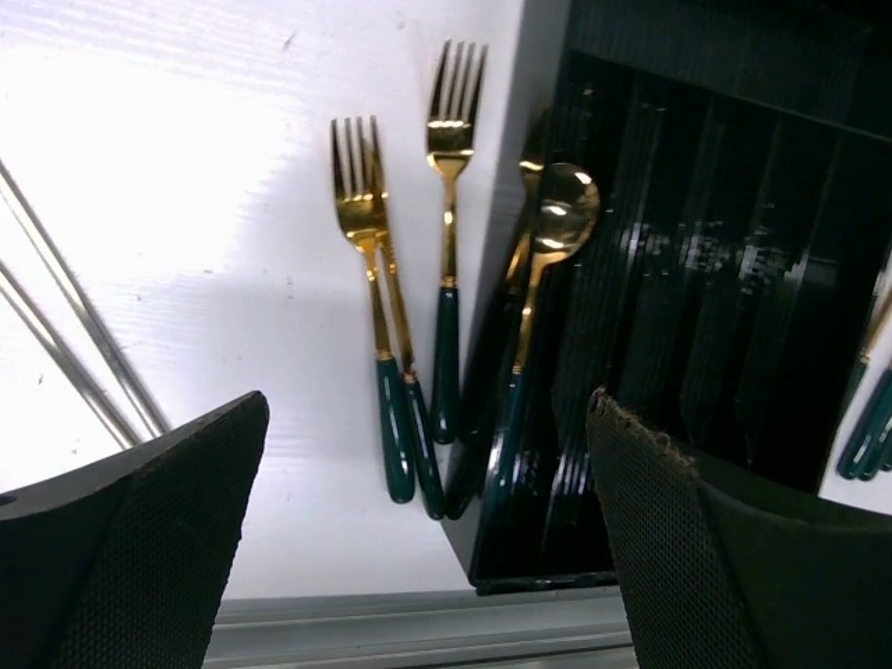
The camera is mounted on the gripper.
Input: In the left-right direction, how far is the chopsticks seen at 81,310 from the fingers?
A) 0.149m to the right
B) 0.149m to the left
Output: B) 0.149m to the left
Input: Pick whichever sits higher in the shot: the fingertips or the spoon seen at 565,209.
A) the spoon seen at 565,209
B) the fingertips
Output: A) the spoon seen at 565,209
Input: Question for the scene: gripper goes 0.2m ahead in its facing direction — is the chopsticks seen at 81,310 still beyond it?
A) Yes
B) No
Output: B) No
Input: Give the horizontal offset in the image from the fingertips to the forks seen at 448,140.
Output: 0.006m to the right
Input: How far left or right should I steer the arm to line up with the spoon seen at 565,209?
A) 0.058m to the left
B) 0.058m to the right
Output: B) 0.058m to the right
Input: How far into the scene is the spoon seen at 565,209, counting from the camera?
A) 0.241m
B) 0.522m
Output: A) 0.241m
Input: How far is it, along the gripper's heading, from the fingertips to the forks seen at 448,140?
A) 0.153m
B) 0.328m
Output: A) 0.153m
